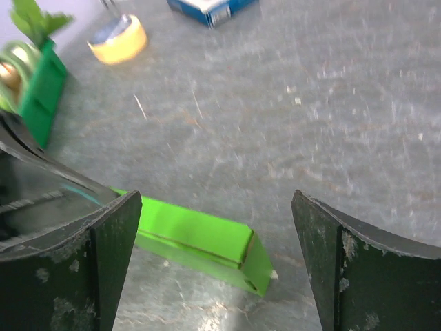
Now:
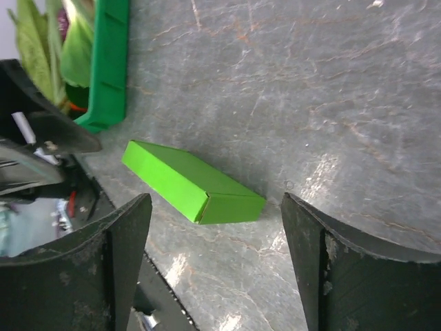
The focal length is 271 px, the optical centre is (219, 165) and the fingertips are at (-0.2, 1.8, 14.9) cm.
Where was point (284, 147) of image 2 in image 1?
[251, 196]
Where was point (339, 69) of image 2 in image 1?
[284, 136]
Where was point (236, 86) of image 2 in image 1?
[190, 155]
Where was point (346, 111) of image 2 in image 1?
[298, 161]
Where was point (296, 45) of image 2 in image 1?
[244, 124]
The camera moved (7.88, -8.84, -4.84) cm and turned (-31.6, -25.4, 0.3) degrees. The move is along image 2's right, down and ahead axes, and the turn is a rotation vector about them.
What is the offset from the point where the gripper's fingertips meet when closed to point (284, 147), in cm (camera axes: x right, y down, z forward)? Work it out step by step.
Match in image 1: (251, 196)
Lens distortion: small
Without the rotation = (251, 196) rotated by (31.6, 25.4, -0.3) degrees = (405, 25)
Parallax in y = 25 − 147 = -122 px
Pixels from centre = 25 − 165 = -140 px
Depth = (focal length × move down − pixels from centre × move ahead) ÷ parallax = (271 × (-8.84) − (-140) × (-4.84)) ÷ (-122) = (-2395.64 − 677.6) ÷ (-122) = -3073.24 ÷ (-122) = 25.2 cm
Right of the camera = (x − centre x) × depth ÷ focal length = (284 − 219) × 25.2 ÷ 271 = 6.0 cm
Down from the camera = (y − centre y) × depth ÷ focal length = (147 − 165) × 25.2 ÷ 271 = -1.7 cm
Offset = (right, down, depth) − fingertips = (6.0, -1.7, 25.2) − (-0.2, 1.8, 14.9) = (6.2, -3.5, 10.3) cm
Between the fingers? no
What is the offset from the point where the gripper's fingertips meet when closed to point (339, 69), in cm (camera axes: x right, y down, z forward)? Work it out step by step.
Match in image 1: (284, 136)
Lens distortion: small
Without the rotation = (284, 136) rotated by (31.6, 25.4, -0.3) degrees = (491, -90)
Parallax in y = -90 − 69 = -159 px
Pixels from centre = -90 − 165 = -255 px
Depth = (focal length × move down − pixels from centre × move ahead) ÷ parallax = (271 × (-8.84) − (-255) × (-4.84)) ÷ (-159) = (-2395.64 − 1234.2) ÷ (-159) = -3629.84 ÷ (-159) = 22.8 cm
Right of the camera ≈ 10.2 cm
Down from the camera ≈ -8.2 cm
Offset = (right, down, depth) − fingertips = (10.2, -8.2, 22.8) − (-0.2, 1.8, 14.9) = (10.4, -10.0, 7.9) cm
Between the fingers? no
